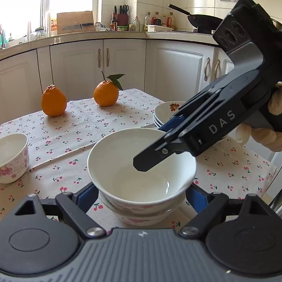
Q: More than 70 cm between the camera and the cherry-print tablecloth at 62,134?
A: No
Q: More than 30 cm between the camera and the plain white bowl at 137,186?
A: No
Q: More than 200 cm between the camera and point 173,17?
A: No
